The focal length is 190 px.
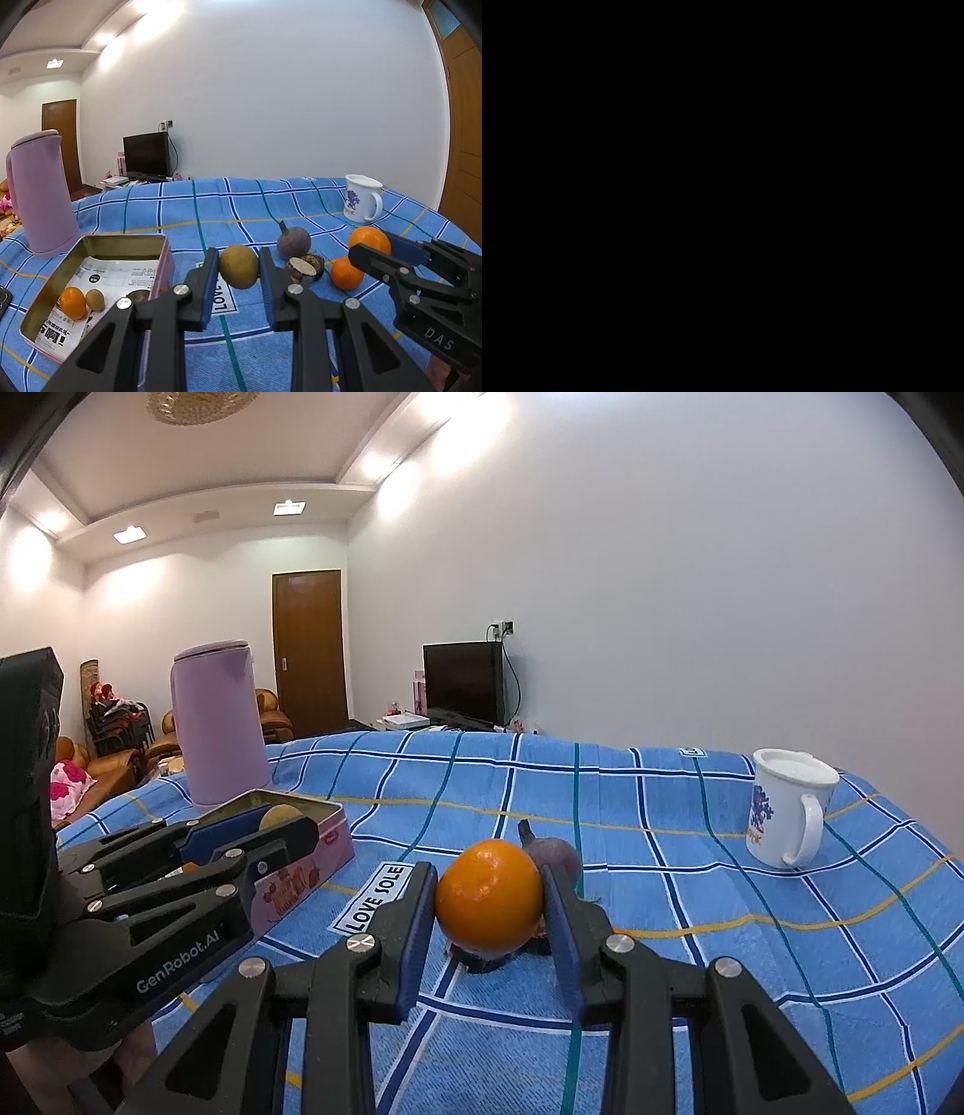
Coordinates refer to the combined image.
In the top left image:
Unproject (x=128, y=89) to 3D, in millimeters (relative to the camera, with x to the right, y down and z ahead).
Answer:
(-1448, -1397, 1878)

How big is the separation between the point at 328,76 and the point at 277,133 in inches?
23.55

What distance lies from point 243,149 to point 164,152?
2.522ft

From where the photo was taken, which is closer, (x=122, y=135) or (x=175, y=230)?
(x=175, y=230)

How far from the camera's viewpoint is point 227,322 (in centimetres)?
16.5

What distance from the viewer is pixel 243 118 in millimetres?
1425

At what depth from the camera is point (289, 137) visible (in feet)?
4.332

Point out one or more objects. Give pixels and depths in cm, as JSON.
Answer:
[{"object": "brown oval fruit", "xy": [239, 266], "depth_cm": 10.6}, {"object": "cloth", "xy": [358, 314], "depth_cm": 5.5}, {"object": "open tin", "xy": [97, 241], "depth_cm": 22.6}, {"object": "worktop", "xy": [212, 204], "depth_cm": 40.4}]

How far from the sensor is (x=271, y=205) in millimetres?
431

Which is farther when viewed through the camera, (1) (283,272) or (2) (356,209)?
(2) (356,209)

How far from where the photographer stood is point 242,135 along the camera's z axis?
57.96 inches

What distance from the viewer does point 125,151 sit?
1935mm

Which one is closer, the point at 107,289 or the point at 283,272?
the point at 283,272

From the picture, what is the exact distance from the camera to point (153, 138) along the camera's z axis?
1.692m

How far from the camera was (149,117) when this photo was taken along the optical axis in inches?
71.95

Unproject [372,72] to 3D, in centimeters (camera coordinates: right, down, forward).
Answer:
(93.2, -88.4, 89.1)

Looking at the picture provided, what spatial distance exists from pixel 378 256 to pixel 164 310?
0.417ft

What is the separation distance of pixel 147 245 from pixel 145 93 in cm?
221.0
